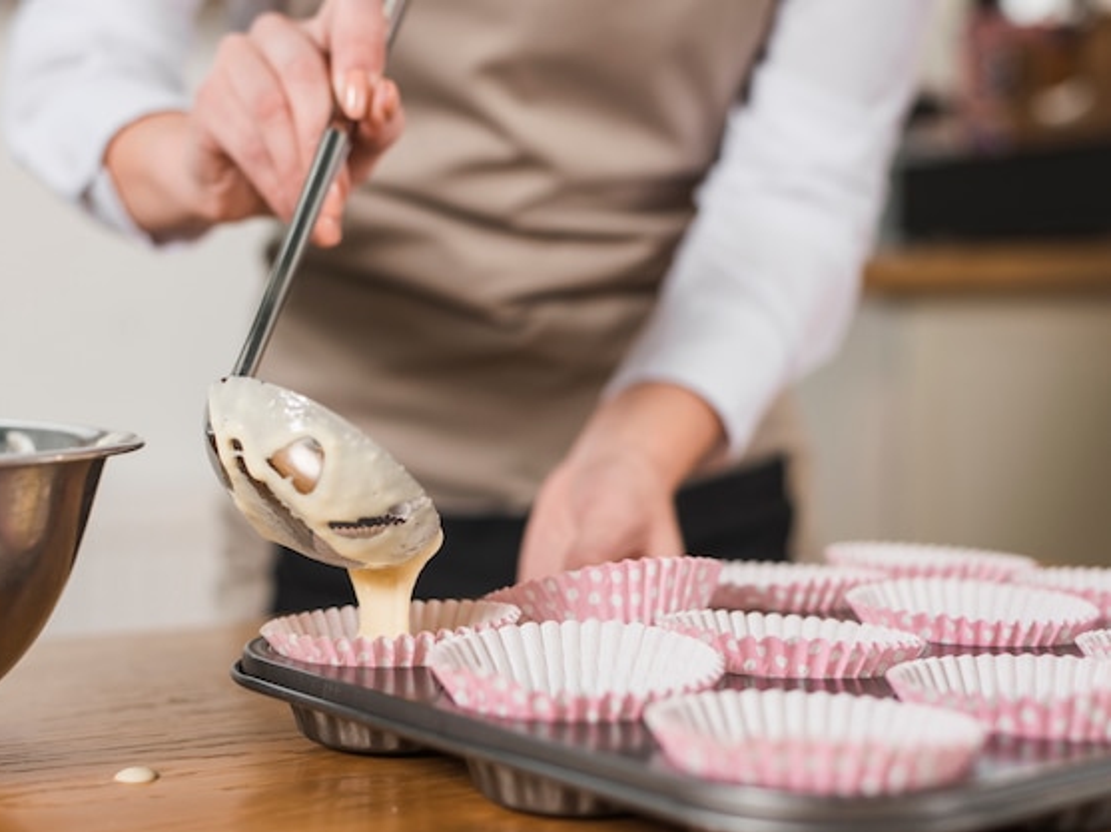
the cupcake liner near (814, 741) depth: 51.7 cm
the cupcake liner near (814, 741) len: 7.1 cm
